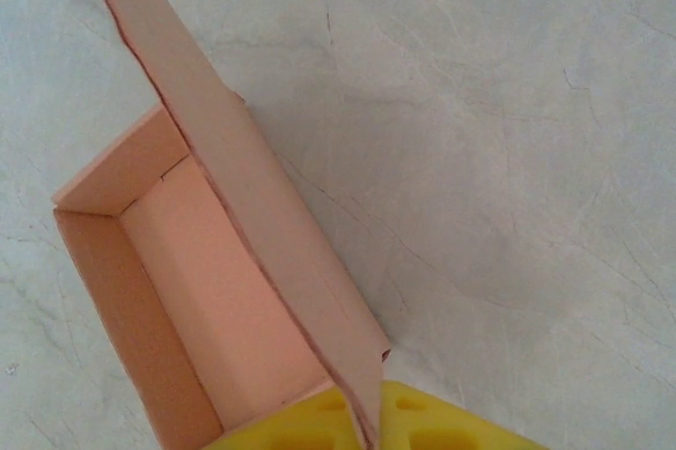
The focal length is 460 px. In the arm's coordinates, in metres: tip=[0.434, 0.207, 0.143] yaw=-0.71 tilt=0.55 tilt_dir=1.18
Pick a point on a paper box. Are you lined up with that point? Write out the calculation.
Paper box: pixel (221, 293)
Going straight down, the gripper lands at: (422, 325)
Offset right in the image ≈ -0.104 m
Offset up in the image ≈ 0.016 m
Image right, in the arm's axes = (cos(yaw), sin(yaw)) = (cos(-0.71), sin(-0.71)) = (0.758, -0.652)
Image up, in the arm's axes = (-sin(yaw), cos(yaw)) = (0.652, 0.758)
Move = offset right · image right + offset up · image up = -0.104 · (0.758, -0.652) + 0.016 · (0.652, 0.758) = (-0.068, 0.080) m
Target = tip + move = (0.434, 0.207) + (-0.068, 0.080) = (0.366, 0.287) m
Distance to move = √((-0.068)² + 0.080²) = 0.105 m
Lined up (within 0.02 m)? 0.105 ≥ 0.02, so no
